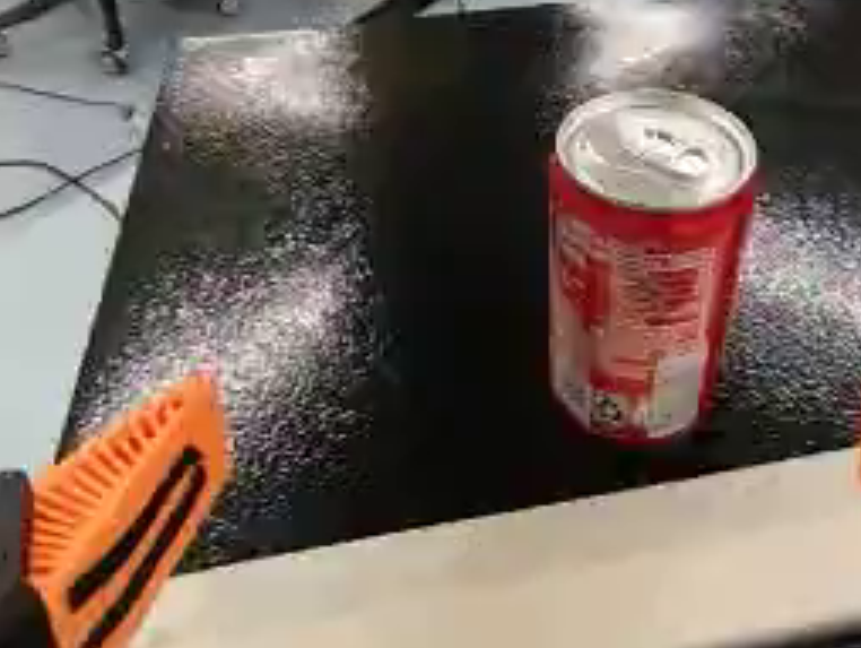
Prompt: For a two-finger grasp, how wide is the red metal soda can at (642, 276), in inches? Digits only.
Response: 2.1

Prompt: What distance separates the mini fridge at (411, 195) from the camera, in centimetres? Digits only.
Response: 37.7

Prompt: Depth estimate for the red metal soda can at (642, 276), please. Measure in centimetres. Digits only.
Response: 21.9

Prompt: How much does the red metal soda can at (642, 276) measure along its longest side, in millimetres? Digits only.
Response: 111

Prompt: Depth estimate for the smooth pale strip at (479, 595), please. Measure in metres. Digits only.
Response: 0.233

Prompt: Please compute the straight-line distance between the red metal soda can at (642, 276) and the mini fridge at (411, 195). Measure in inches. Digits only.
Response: 7.2

